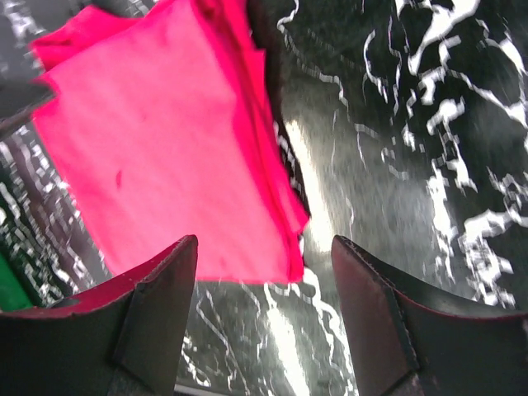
Tell me how far the end effector's fingertips are from the red cloth at column 157, row 132. 153 millimetres
